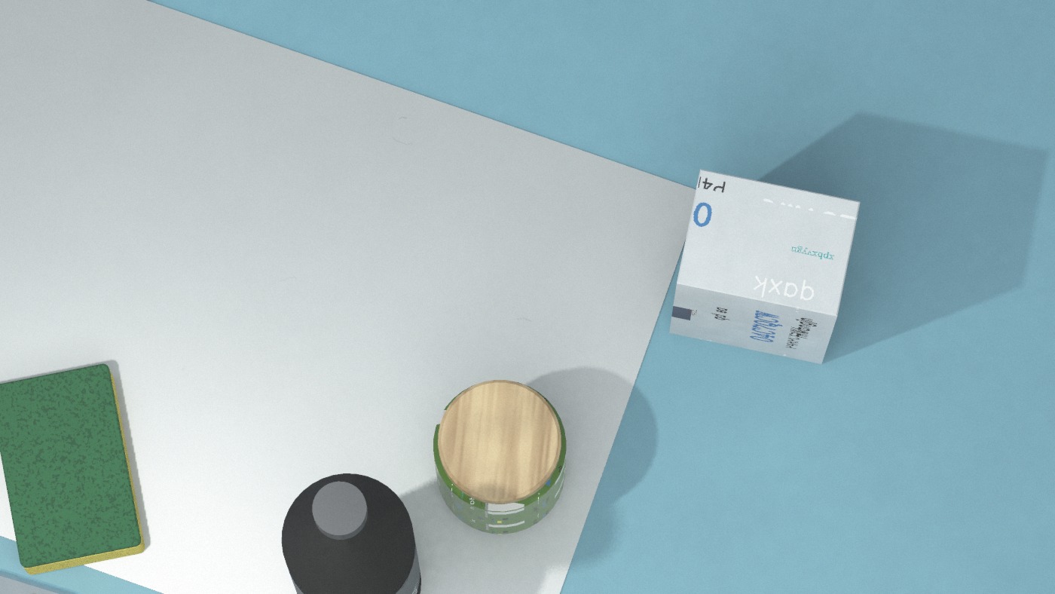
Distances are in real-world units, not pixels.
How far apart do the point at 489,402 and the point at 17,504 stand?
0.302 meters

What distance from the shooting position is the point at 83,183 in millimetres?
2929

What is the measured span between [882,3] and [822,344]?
242mm

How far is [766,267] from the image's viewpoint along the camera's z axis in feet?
9.056

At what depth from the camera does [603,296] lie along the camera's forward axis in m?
2.914

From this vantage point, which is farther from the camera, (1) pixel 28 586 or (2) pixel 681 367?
(1) pixel 28 586

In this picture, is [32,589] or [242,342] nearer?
[242,342]

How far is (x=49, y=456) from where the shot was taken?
285.7 cm

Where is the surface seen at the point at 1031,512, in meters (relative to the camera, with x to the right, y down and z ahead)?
(0.310, 0.132, 2.889)

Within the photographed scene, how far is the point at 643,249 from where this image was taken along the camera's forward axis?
2.920 metres

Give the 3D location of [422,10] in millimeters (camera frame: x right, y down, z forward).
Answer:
(-66, -180, 2952)

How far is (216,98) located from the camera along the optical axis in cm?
293.9

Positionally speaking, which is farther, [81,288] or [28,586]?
[28,586]

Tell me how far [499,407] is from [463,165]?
212 millimetres

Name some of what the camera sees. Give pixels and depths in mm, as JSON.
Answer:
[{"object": "jar", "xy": [499, 456], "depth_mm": 2774}, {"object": "box", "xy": [763, 266], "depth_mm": 2760}]

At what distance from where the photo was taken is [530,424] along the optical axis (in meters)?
2.778

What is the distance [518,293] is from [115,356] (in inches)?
9.93

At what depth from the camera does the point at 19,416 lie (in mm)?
2862
